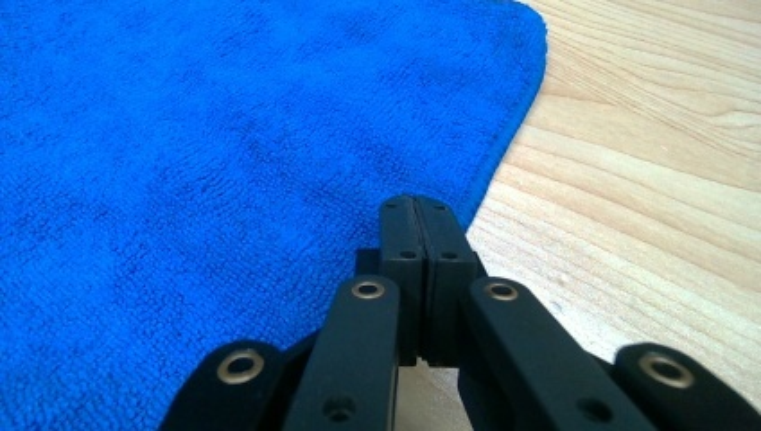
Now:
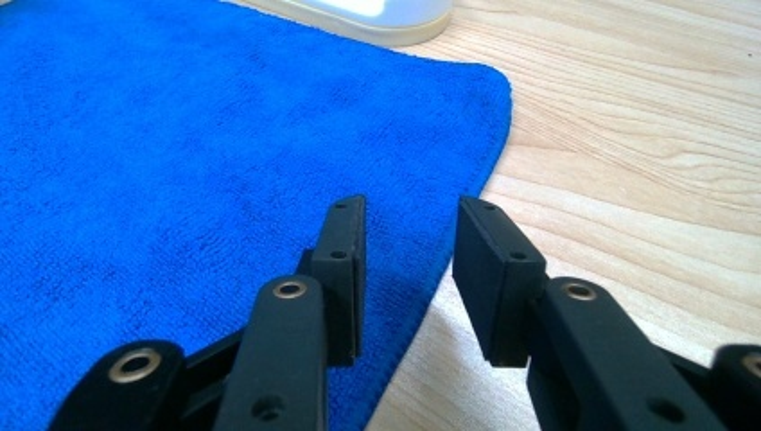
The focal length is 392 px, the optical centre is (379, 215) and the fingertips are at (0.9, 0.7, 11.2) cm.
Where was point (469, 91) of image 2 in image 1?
[501, 30]
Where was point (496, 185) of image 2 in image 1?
[525, 137]
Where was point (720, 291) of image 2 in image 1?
out of view
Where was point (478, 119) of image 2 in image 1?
[510, 61]
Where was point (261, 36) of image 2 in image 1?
out of view
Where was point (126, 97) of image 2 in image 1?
[118, 23]
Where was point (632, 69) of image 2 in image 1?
[681, 17]
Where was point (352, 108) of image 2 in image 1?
[370, 44]
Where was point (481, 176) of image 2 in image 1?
[512, 124]
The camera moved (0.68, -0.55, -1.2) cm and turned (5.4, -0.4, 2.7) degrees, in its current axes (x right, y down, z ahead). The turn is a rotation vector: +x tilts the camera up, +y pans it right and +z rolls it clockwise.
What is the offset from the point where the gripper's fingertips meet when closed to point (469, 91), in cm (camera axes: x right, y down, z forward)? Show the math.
Match in image 1: (501, 30)
Lens distortion: small
With the camera's turn undone = (501, 30) rotated by (-5.4, 0.4, -2.7) degrees = (491, 68)
Disparity in y = 68 - 91 = -23 px
Pixels from centre = 68 - 215 = -147 px
Depth = (focal length · move down - pixels from centre · move ahead) / disparity = (392 · (-0.55) - (-147) · (-1.2)) / (-23) = (-215.6 - 176.4) / (-23) = -392 / (-23) = 17.0 cm
Right of the camera = (x - centre x) · depth / focal length = (469 - 379) · 17.0 / 392 = 3.9 cm
Down from the camera = (y - centre y) · depth / focal length = (91 - 215) · 17.0 / 392 = -5.4 cm
From the fingertips = (right, down, depth) - fingertips = (3.9, -5.4, 17.0) - (0.9, 0.7, 11.2) = (3.0, -6.1, 5.8) cm
Between the fingers? no
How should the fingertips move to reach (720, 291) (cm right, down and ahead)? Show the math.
Match in image 1: out of view, so can't triangulate
Depth by eye ≈ 12.6 cm
Right of the camera ≈ 11.1 cm
Down from the camera ≈ 2.5 cm
From the fingertips = (right, down, depth) - fingertips = (11.1, 2.5, 12.6) - (0.9, 0.7, 11.2) = (10.2, 1.8, 1.4) cm
Between the fingers? no
